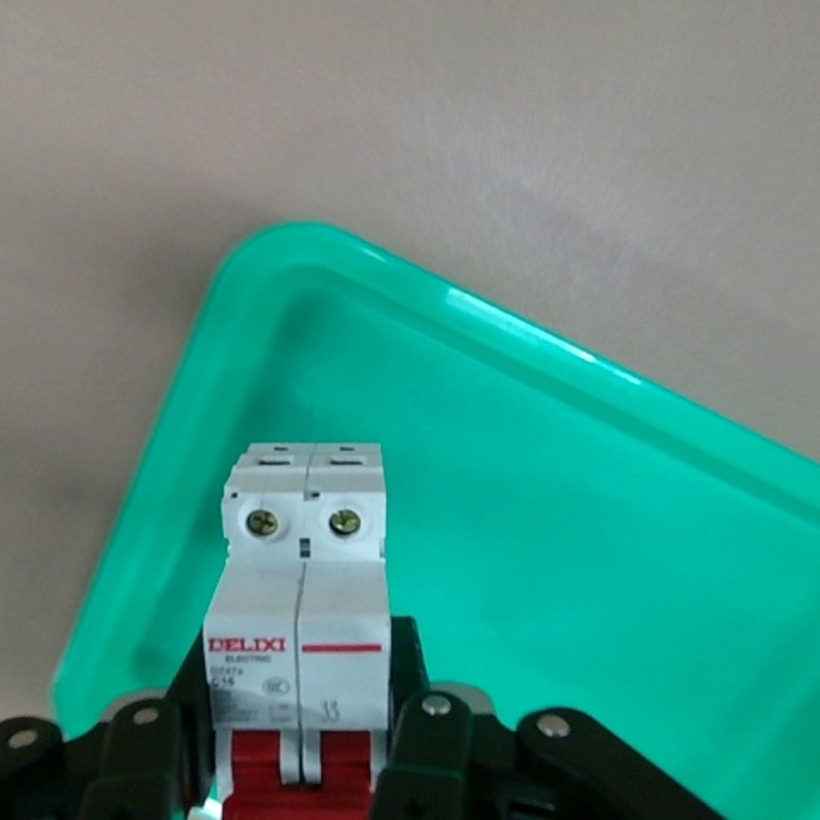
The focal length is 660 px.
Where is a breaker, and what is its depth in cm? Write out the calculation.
Location: (299, 624)
Opposite edges: (204, 632), (390, 632)
Size in pixels = 390 − 204 = 186 px
Physical size ≈ 3.5 cm
Distance from the camera = focal length × physical size / size in pixels = 660 × 3.5 / 186 = 12.4 cm
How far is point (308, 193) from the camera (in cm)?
25.1
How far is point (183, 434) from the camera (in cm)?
25.4
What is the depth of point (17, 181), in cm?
25.8
